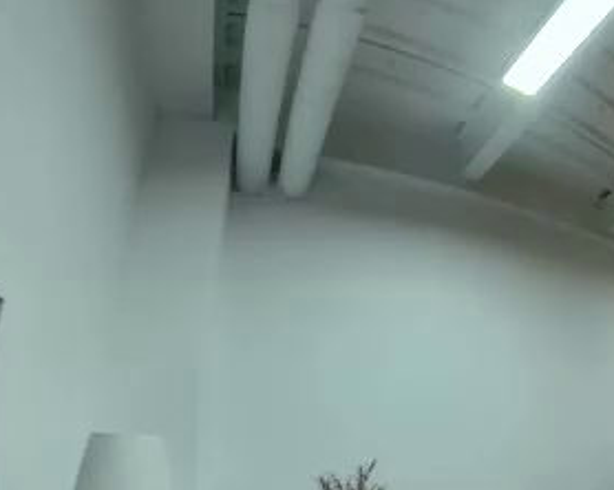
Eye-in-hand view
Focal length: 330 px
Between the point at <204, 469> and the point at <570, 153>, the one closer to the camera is the point at <204, 469>.
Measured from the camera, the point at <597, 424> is 1.55 metres away.
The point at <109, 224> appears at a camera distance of 1.17 metres.
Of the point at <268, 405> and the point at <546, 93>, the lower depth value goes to the point at <268, 405>.
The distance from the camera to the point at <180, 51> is 1.42 metres.
